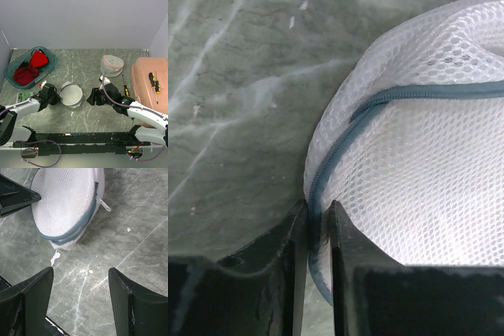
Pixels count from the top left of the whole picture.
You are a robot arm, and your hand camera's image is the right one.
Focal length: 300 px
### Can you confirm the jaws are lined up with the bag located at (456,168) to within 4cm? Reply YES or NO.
NO

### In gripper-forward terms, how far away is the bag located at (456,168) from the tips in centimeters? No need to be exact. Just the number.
2

